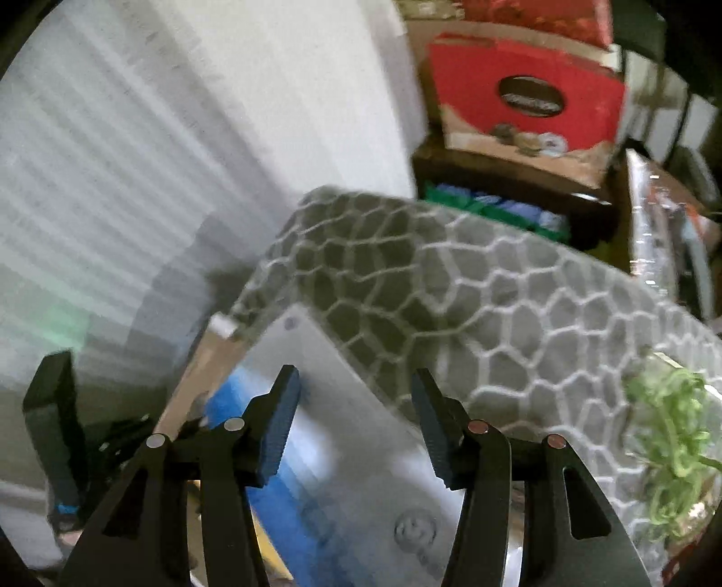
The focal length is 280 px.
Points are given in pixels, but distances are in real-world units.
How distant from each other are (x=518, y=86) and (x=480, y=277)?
14.36 inches

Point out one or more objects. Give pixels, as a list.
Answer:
- blue-and-clear bag (325, 456)

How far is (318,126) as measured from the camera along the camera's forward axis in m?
0.28

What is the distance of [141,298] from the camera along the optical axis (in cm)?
35.4

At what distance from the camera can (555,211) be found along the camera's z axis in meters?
0.42

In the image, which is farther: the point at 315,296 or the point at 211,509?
the point at 315,296

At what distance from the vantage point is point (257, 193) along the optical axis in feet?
1.12

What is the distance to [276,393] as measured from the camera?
0.10m

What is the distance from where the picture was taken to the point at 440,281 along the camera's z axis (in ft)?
0.62

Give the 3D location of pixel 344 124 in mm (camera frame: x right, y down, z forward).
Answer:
(-13, -227, 311)

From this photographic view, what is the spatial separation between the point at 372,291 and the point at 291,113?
0.691ft

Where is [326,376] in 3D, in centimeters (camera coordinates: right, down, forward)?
(-1.3, 3.6, 12.6)

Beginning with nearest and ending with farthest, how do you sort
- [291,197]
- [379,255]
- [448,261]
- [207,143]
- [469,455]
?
[469,455], [448,261], [379,255], [207,143], [291,197]

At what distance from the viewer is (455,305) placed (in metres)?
0.18

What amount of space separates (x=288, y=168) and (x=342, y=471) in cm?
28.6

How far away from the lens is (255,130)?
0.731ft

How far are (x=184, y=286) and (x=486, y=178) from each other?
587 mm

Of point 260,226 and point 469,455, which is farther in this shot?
point 260,226
